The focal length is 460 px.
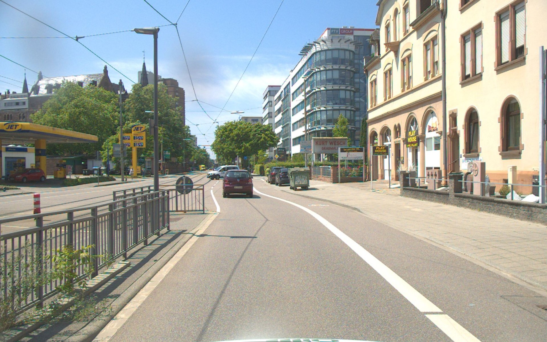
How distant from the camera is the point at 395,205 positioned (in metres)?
17.2

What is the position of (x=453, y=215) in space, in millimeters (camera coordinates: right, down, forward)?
(5167, 1318, 13578)

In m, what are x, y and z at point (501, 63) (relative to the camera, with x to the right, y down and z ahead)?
(9.11, -4.06, 18.76)

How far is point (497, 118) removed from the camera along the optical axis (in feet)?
61.7

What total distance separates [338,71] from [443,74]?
5191cm

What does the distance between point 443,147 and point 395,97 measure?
338 inches

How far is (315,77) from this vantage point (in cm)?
7629

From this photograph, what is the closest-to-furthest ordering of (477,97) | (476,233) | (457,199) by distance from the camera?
(476,233) → (457,199) → (477,97)

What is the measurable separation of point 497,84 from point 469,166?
3.40m

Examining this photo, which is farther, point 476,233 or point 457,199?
point 457,199

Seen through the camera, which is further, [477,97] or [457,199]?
[477,97]

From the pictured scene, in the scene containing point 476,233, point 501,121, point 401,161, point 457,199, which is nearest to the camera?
point 476,233

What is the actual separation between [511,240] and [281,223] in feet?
18.5

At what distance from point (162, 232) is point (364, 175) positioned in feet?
99.3

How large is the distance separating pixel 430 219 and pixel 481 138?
880 cm

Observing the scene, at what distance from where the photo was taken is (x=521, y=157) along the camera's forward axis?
56.3 ft

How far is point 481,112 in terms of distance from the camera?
20.1m

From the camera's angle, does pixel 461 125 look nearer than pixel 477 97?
No

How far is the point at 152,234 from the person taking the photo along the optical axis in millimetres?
9460

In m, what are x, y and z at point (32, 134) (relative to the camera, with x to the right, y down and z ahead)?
(-25.01, -3.31, 46.93)

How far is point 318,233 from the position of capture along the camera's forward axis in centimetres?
1085

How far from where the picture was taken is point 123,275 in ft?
20.5

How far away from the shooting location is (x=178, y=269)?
679 centimetres
